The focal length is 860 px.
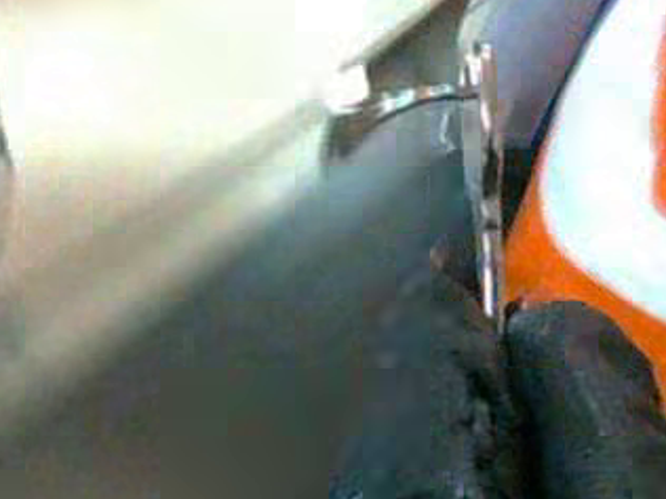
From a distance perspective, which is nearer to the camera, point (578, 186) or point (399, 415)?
point (399, 415)

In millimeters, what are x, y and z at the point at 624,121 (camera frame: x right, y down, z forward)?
(85, -37, 238)

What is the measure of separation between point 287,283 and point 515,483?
0.261m

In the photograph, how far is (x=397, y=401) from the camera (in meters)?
0.068

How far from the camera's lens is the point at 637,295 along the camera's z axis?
0.787ft

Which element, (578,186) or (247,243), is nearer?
(578,186)

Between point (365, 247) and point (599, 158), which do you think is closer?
point (599, 158)

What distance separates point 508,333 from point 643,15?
0.592ft

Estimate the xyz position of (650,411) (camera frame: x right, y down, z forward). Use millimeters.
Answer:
(27, 14, 69)

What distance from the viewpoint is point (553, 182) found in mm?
267

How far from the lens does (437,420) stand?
0.213 ft

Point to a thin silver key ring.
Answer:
(481,131)

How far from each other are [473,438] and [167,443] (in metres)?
0.229

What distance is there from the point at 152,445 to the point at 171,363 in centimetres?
3.1

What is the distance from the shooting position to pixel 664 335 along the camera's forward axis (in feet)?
0.773

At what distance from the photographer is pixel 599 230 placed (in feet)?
0.812

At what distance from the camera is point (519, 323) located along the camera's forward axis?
0.284ft

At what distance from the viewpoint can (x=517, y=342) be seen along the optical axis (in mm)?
82
